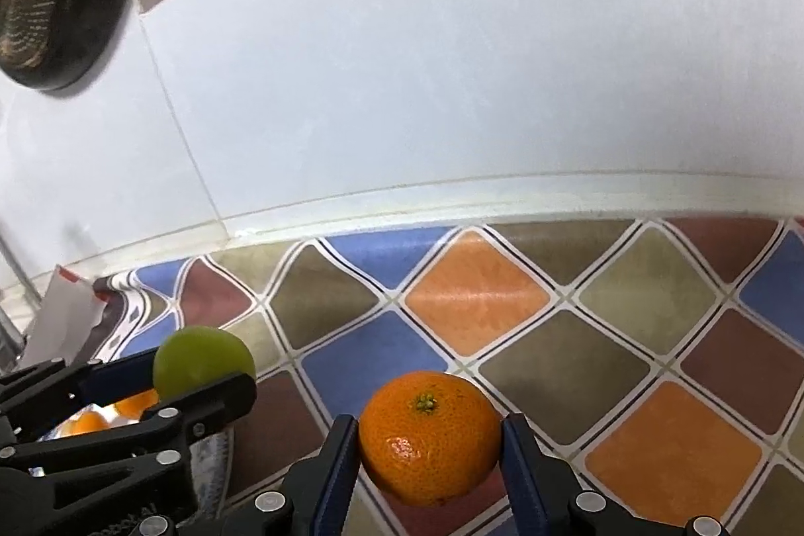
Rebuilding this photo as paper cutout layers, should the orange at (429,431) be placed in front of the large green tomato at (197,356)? yes
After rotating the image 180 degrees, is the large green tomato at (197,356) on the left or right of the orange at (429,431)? right
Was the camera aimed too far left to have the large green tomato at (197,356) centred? no
